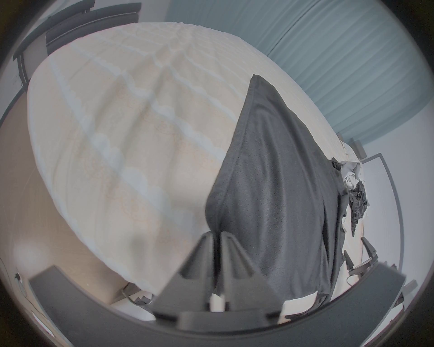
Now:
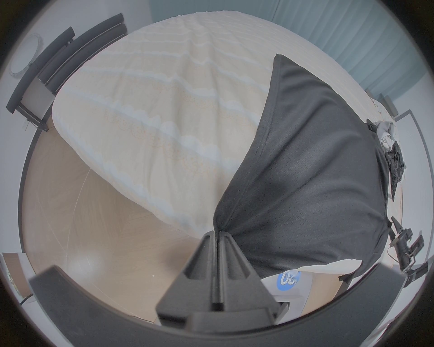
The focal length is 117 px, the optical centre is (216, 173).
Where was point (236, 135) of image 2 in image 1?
[152, 143]
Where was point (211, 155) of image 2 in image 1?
[112, 160]
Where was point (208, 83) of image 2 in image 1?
[153, 84]
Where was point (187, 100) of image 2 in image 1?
[120, 97]
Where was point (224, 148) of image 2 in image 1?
[130, 155]
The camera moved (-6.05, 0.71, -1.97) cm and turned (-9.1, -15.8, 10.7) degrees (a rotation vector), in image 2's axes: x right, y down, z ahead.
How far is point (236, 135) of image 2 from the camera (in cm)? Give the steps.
Same point in image 1: (152, 143)
Lens distortion: too large to triangulate
Depth by eye ≈ 12.9 cm
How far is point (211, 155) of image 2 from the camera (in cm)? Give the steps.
Same point in image 1: (112, 160)
Lens distortion: too large to triangulate
Depth by eye ≈ 12.0 cm
